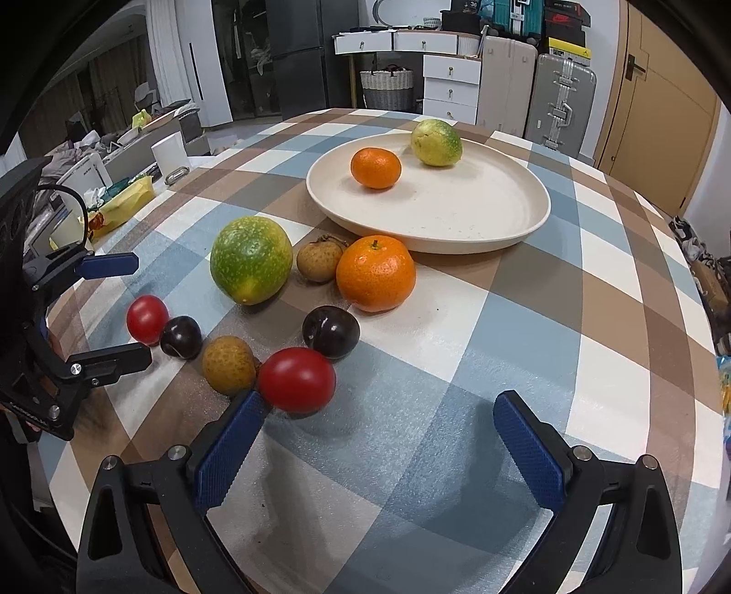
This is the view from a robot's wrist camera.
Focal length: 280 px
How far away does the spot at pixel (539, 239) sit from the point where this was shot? 0.189 meters
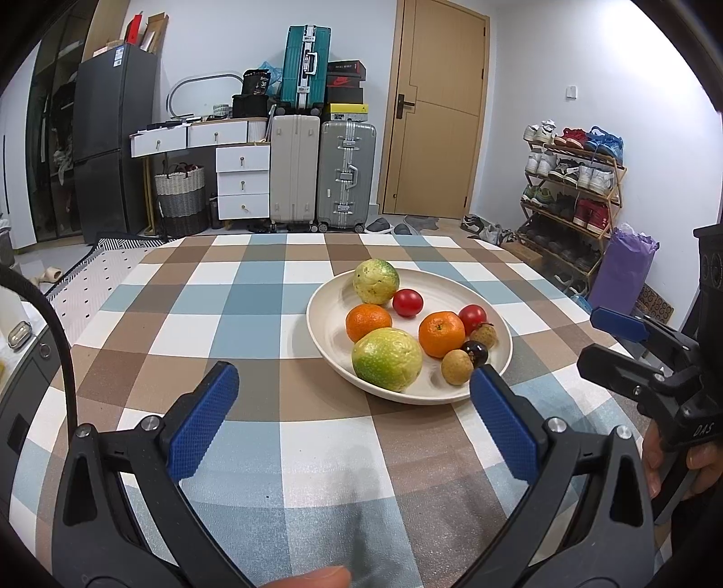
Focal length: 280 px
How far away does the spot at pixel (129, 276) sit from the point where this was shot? 0.308 meters
